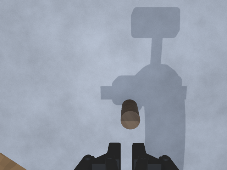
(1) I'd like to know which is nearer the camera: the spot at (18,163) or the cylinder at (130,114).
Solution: cylinder at (130,114)
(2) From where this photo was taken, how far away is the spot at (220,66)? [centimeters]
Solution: 26.1
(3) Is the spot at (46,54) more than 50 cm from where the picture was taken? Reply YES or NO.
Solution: NO
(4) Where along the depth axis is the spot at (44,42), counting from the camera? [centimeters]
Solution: 27.4
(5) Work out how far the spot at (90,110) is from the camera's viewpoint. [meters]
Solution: 0.290
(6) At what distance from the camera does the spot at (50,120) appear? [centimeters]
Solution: 29.9
